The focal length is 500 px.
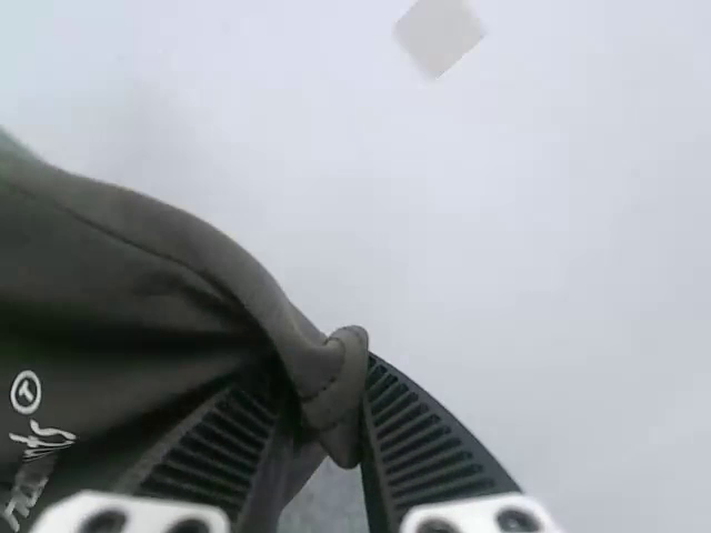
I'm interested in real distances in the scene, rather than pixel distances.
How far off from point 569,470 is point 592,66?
0.479 m

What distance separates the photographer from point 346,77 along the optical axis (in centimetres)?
47.1

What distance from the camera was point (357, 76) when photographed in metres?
0.470

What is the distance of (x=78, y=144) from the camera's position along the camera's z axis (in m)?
0.528

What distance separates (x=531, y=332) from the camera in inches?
22.04

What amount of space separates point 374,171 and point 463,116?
102 mm

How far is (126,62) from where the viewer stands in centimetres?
47.7

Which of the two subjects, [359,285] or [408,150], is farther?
[359,285]

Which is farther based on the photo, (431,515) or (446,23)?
(446,23)

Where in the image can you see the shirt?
(144, 300)

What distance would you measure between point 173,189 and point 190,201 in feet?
0.069

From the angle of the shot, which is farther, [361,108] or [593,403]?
[593,403]

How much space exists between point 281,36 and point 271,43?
12 millimetres

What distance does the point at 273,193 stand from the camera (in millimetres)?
531

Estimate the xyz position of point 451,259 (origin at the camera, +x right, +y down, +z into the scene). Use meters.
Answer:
(0.092, -0.008, 0.540)

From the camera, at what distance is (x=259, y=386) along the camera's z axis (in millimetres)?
110

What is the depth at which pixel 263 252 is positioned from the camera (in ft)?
1.850

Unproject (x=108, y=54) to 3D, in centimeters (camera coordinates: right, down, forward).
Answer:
(-24.3, -20.0, 47.4)
